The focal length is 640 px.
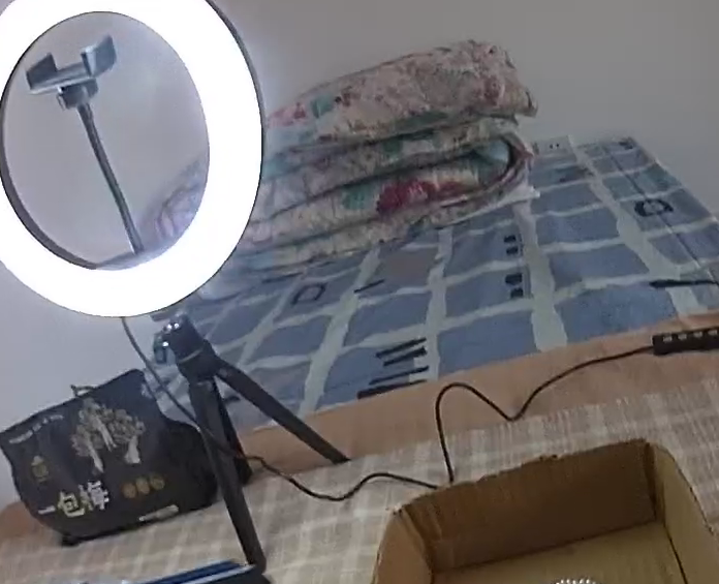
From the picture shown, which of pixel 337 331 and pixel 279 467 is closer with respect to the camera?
pixel 279 467

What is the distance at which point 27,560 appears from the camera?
2.086 feet

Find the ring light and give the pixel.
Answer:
(110, 136)

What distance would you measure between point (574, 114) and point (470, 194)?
54.1 centimetres

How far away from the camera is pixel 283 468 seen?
0.58 meters

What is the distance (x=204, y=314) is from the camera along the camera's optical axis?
4.115ft

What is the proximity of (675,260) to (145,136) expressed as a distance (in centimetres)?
112.2

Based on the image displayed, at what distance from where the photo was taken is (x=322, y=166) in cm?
117.7

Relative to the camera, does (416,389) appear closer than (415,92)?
Yes

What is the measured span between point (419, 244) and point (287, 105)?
381mm

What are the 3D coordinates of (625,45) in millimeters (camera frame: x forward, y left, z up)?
(1399, -597, 639)

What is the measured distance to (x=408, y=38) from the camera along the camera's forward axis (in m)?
1.51

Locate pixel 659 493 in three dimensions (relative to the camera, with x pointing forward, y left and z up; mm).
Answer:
(329, -174, -115)

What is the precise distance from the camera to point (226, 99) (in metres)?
0.37

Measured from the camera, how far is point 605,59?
1.42 meters

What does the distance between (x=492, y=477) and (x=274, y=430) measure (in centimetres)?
34.7

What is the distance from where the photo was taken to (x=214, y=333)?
3.651 ft

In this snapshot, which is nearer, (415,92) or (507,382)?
(507,382)
